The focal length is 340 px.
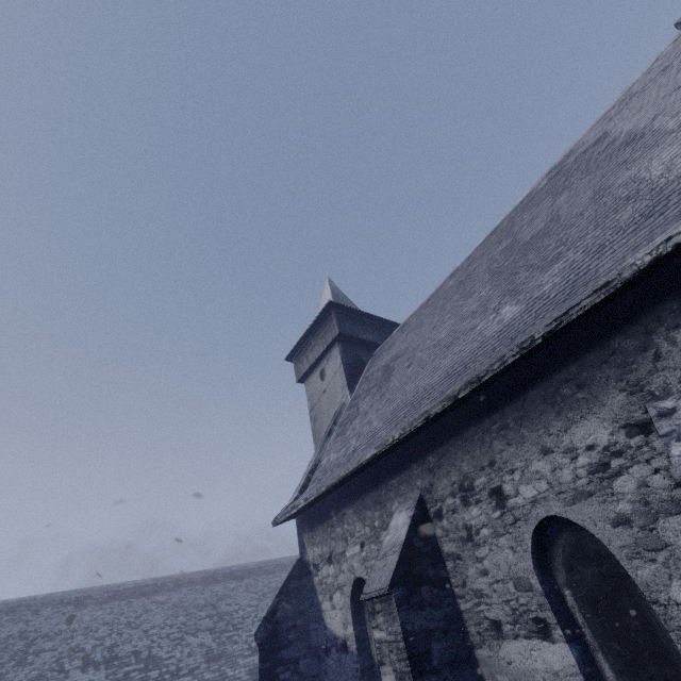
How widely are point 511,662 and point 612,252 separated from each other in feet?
17.9

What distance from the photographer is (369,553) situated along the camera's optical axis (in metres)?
6.82

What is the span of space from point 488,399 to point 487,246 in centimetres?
638

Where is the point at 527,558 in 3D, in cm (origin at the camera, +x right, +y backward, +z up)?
(243, -443, -283)

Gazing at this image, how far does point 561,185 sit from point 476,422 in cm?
632

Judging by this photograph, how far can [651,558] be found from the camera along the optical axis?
3.47 metres

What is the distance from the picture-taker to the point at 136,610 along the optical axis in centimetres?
1922

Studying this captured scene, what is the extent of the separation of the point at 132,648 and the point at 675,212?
2544cm

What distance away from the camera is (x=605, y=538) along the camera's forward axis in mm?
3807

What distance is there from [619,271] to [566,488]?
265cm

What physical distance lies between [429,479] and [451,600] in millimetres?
1700

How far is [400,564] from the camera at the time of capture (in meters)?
4.98

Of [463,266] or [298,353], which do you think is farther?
[298,353]

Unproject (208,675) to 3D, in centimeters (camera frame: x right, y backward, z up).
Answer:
(-633, -1628, -1600)

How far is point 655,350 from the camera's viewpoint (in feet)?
12.4

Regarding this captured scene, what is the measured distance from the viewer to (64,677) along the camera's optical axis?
14898mm

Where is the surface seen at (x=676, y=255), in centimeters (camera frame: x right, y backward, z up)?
(364, -369, 92)

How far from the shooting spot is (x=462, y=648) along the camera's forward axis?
470 cm

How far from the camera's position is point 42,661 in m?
15.4

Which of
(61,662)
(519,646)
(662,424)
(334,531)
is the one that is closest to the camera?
(662,424)

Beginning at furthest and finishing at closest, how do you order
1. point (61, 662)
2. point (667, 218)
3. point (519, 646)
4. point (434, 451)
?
point (61, 662) > point (434, 451) > point (519, 646) > point (667, 218)

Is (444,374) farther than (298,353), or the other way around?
(298,353)

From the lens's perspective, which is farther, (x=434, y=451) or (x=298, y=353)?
(x=298, y=353)
